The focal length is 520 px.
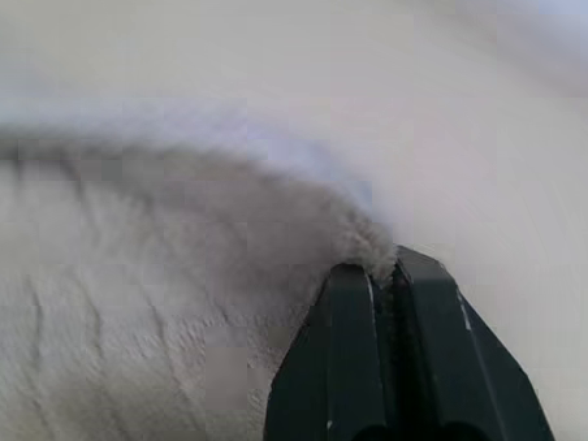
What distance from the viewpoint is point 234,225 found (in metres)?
0.100

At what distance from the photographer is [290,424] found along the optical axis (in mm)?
59

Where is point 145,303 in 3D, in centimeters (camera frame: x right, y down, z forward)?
(-2.8, 1.6, 9.8)

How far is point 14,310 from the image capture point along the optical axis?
10.1 cm

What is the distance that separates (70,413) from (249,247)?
42 millimetres

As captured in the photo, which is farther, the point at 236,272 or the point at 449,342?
the point at 236,272

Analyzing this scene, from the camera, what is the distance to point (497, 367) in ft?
0.204

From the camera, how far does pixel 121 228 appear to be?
0.107m

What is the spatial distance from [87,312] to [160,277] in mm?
15

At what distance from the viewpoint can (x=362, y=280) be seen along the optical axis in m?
0.079

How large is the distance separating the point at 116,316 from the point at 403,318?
5.5 cm

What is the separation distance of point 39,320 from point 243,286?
3.9 centimetres

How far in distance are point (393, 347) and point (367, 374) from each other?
0.011 meters

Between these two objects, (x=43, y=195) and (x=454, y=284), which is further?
(x=43, y=195)

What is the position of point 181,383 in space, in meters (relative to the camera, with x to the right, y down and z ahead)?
(-0.020, 0.029, 0.091)

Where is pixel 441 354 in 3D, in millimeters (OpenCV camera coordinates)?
(18, 17, 62)

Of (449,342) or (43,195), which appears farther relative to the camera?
(43,195)

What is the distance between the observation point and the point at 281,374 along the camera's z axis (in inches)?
2.58

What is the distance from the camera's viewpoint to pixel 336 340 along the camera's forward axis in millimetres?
66

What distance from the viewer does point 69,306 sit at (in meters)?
0.100

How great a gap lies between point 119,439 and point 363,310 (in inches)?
1.93
